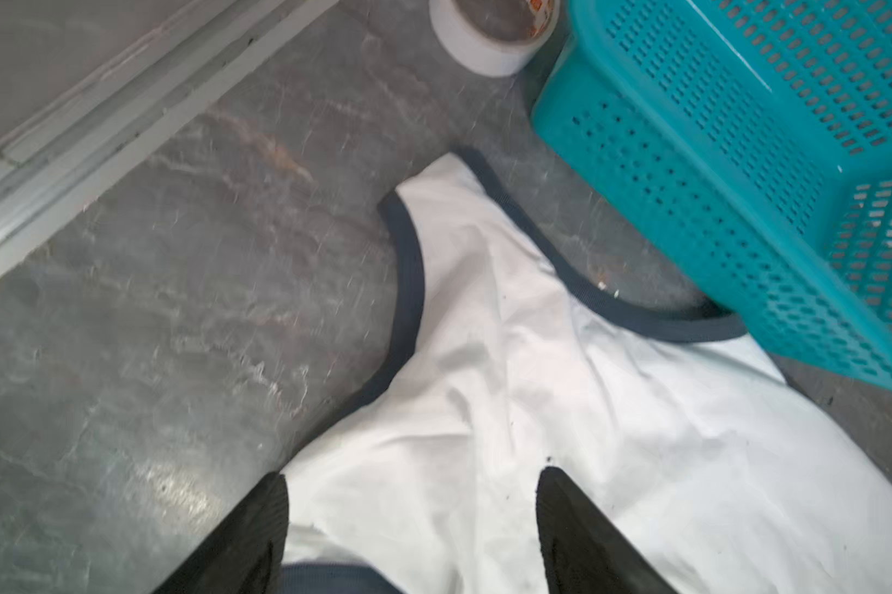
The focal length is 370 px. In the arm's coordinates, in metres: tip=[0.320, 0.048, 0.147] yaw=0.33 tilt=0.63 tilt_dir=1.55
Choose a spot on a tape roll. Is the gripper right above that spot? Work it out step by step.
Tape roll: at (492, 57)
Spot straight below the gripper: (355, 408)
Error right in the picture: about 0.090 m
Error up in the picture: about 0.223 m
Picture right, in the arm's axes = (cos(yaw), sin(yaw)) = (cos(0.33), sin(0.33)) = (0.946, 0.324)
Picture up, in the arm's axes = (-sin(yaw), cos(yaw)) = (-0.324, 0.946)
Move = error right * picture right + error up * picture up = 0.090 * (0.946, 0.324) + 0.223 * (-0.324, 0.946) = (0.013, 0.240) m
New position = tip + move = (0.320, 0.048) + (0.013, 0.240) = (0.333, 0.288) m
Length of the move = sqrt(0.013^2 + 0.240^2) = 0.240 m
Lined up (within 0.02 m)? 0.240 >= 0.02, so no
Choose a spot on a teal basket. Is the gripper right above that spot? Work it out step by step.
Teal basket: at (739, 103)
Spot straight below the gripper: (355, 408)
Error right in the picture: about 0.340 m
Error up in the picture: about 0.238 m
Picture right, in the arm's axes = (cos(yaw), sin(yaw)) = (cos(0.33), sin(0.33)) = (0.946, 0.324)
Picture up, in the arm's axes = (-sin(yaw), cos(yaw)) = (-0.324, 0.946)
Move = error right * picture right + error up * picture up = 0.340 * (0.946, 0.324) + 0.238 * (-0.324, 0.946) = (0.245, 0.335) m
New position = tip + move = (0.320, 0.048) + (0.245, 0.335) = (0.565, 0.383) m
Length of the move = sqrt(0.245^2 + 0.335^2) = 0.415 m
Lined up (within 0.02 m)? 0.415 >= 0.02, so no
